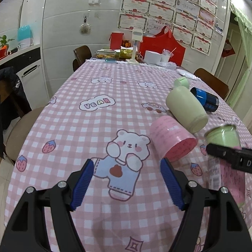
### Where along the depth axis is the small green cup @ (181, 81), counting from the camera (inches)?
approx. 16.5 inches

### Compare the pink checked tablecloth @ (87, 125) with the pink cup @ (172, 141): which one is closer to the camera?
the pink cup

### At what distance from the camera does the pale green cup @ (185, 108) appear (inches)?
approx. 9.8 inches

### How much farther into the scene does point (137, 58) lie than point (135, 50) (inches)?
approx. 4.8 inches

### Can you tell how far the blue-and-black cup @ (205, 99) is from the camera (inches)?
approx. 13.2 inches

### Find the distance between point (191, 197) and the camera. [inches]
approx. 2.4 inches

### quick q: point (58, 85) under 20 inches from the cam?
no

